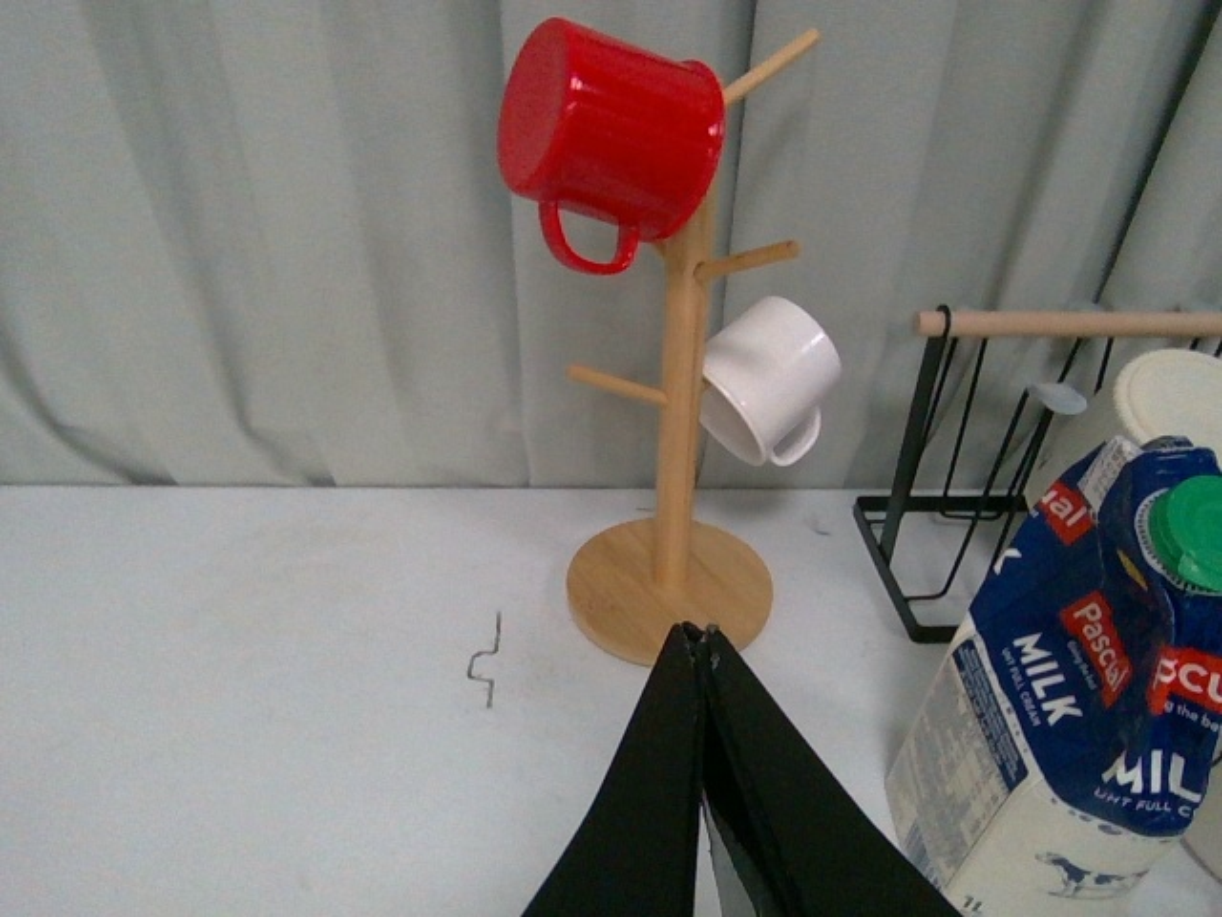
Treating the image as a 2D array with row 0 at the bottom, is the white mug at (774, 362) in a lower-numbered row than the wooden mug tree at (646, 574)?
(a) no
(b) yes
-> a
To stretch a string straight from the camera to one object, which needs the shorter string, the cup at (613, 128) or the wooden mug tree at (646, 574)?
(a) the wooden mug tree
(b) the cup
-> b
Would the lens need a shorter focus distance for the cup at (613, 128) than for the wooden mug tree at (646, 574)?
(a) no
(b) yes
-> b
Turning the camera which way, left or right, would fail to move the milk carton at (1051, 772) toward the centre of the frame?
(a) right
(b) left
-> b
